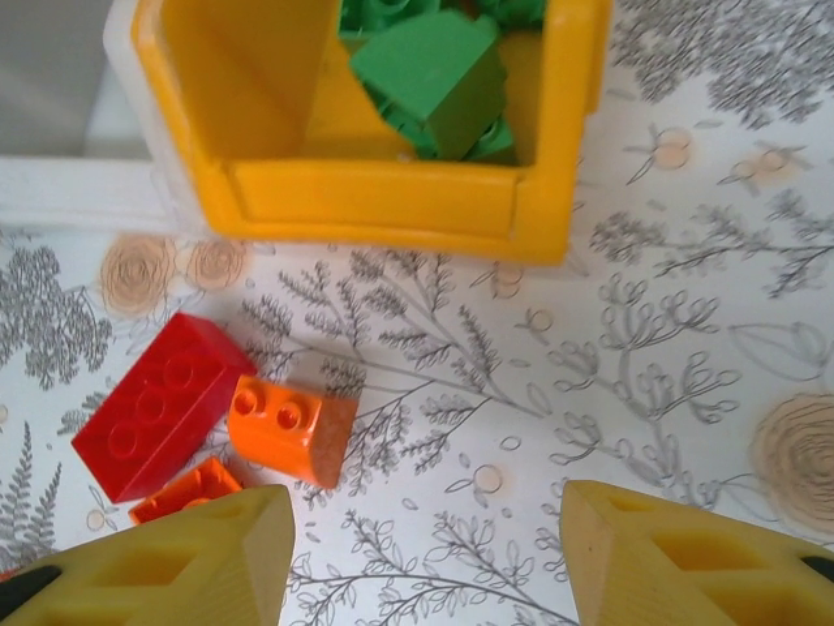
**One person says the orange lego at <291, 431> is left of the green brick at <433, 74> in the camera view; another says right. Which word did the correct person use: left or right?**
Left.

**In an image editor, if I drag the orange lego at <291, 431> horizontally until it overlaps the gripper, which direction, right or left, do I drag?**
Right.

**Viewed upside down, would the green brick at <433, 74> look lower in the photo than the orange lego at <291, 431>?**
Yes.

